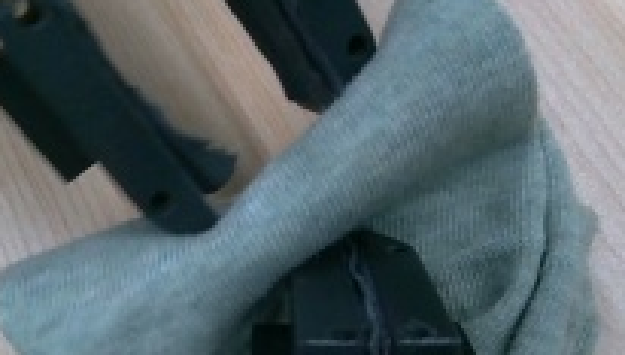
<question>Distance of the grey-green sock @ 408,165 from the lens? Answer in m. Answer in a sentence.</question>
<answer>The depth of the grey-green sock @ 408,165 is 0.08 metres.</answer>
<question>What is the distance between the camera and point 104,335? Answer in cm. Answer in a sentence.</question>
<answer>Point 104,335 is at a depth of 8 centimetres.</answer>
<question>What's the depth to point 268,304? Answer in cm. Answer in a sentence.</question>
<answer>Point 268,304 has a depth from the camera of 8 centimetres.</answer>
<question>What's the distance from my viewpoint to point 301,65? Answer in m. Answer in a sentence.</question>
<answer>From where the picture was taken, point 301,65 is about 0.10 metres away.</answer>
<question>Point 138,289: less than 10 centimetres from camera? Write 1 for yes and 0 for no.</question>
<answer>1</answer>
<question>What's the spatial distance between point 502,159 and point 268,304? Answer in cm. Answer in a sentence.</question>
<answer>A straight line from point 502,159 to point 268,304 would be 4 centimetres long.</answer>
